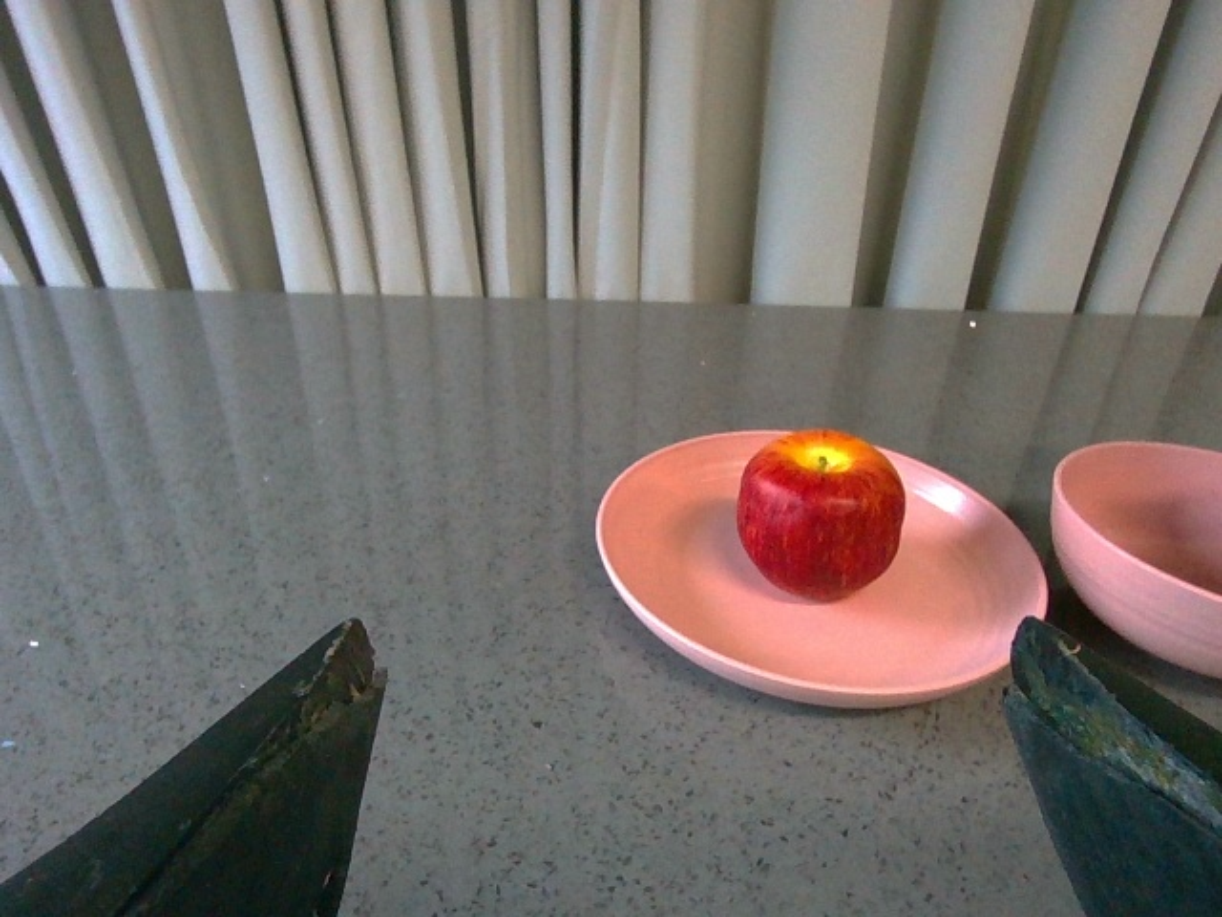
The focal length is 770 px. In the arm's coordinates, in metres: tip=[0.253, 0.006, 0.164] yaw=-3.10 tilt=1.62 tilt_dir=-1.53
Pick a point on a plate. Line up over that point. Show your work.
Plate: pixel (927, 631)
Where the gripper would land: below the image
Gap right in the image ≈ 0.128 m
Gap up in the image ≈ 0.170 m
Image right, in the arm's axes = (cos(yaw), sin(yaw)) = (cos(-3.10), sin(-3.10)) = (-0.999, -0.042)
Image up, in the arm's axes = (-sin(yaw), cos(yaw)) = (0.042, -0.999)
Move = gap right * image right + gap up * image up = 0.128 * (-0.999, -0.042) + 0.170 * (0.042, -0.999) = (-0.121, -0.175) m
Goal = tip + move = (0.253, 0.006) + (-0.121, -0.175) = (0.132, -0.169) m
Distance to move = sqrt((-0.121)^2 + (-0.175)^2) = 0.213 m
Lined up before the move (within 0.02 m)? 0.213 >= 0.02, so no
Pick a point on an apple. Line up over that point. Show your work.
Apple: pixel (821, 495)
Where the gripper would land: below the image
Gap right in the image ≈ 0.078 m
Gap up in the image ≈ 0.182 m
Image right, in the arm's axes = (cos(yaw), sin(yaw)) = (cos(-3.10), sin(-3.10)) = (-0.999, -0.042)
Image up, in the arm's axes = (-sin(yaw), cos(yaw)) = (0.042, -0.999)
Move = gap right * image right + gap up * image up = 0.078 * (-0.999, -0.042) + 0.182 * (0.042, -0.999) = (-0.070, -0.185) m
Goal = tip + move = (0.253, 0.006) + (-0.070, -0.185) = (0.183, -0.179) m
Distance to move = sqrt((-0.070)^2 + (-0.185)^2) = 0.198 m
Lined up before the move (within 0.02 m)? 0.198 >= 0.02, so no
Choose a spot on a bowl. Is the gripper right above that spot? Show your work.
Bowl: pixel (1135, 505)
Where the gripper would land: below the image
Gap right in the image ≈ 0.252 m
Gap up in the image ≈ 0.239 m
Image right, in the arm's axes = (cos(yaw), sin(yaw)) = (cos(-3.10), sin(-3.10)) = (-0.999, -0.042)
Image up, in the arm's axes = (-sin(yaw), cos(yaw)) = (0.042, -0.999)
Move = gap right * image right + gap up * image up = 0.252 * (-0.999, -0.042) + 0.239 * (0.042, -0.999) = (-0.242, -0.249) m
Goal = tip + move = (0.253, 0.006) + (-0.242, -0.249) = (0.011, -0.243) m
Distance to move = sqrt((-0.242)^2 + (-0.249)^2) = 0.347 m
Lined up (within 0.02 m)? 0.347 >= 0.02, so no
